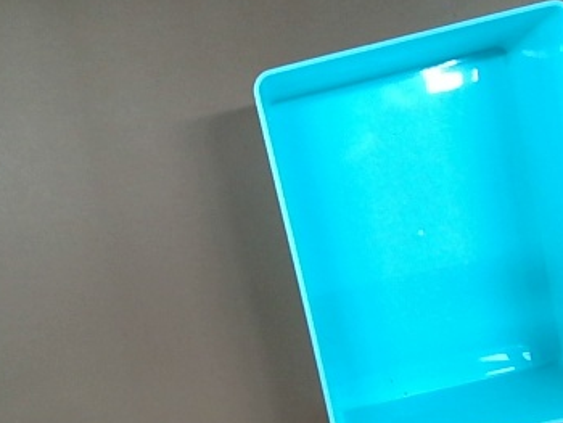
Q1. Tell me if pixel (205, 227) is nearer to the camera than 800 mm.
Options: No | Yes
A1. Yes

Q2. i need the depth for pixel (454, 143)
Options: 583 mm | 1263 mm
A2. 583 mm

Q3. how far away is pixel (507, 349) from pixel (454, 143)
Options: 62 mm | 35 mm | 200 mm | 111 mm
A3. 200 mm

